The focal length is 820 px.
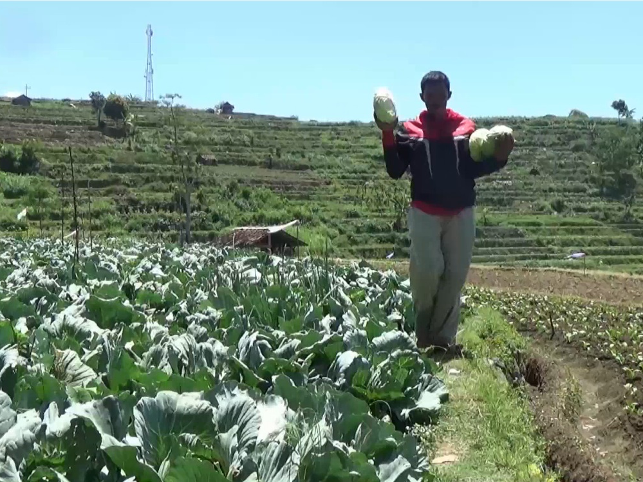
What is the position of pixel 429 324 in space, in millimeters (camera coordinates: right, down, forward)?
(758, 582, 5756)

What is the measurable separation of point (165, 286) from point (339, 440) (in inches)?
163

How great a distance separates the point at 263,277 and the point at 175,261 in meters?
2.69

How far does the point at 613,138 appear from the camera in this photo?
48.3m

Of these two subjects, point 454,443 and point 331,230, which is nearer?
point 454,443

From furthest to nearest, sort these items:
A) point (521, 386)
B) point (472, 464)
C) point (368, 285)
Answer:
point (368, 285) > point (521, 386) > point (472, 464)

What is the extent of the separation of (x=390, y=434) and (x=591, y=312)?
9214 millimetres

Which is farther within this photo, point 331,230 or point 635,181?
point 635,181

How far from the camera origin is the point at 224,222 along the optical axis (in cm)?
3603

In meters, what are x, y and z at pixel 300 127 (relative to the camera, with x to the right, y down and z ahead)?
(-1.60, -8.53, 61.71)

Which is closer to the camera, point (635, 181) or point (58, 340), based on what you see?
point (58, 340)

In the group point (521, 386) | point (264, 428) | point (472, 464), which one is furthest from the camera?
point (521, 386)

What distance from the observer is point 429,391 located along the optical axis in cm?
407

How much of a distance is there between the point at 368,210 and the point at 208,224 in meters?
8.24

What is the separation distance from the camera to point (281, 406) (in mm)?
2917

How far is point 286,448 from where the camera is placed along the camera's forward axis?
8.04 ft

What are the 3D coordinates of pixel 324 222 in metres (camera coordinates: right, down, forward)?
(0.14, -0.83, 36.44)

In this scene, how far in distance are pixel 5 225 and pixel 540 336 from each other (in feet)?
86.5

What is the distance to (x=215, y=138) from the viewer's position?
2005 inches

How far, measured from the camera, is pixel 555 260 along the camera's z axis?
3207 cm

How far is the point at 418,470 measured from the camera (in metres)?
2.80

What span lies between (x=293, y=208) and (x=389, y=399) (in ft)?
111

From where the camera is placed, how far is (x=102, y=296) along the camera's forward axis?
5.55 m
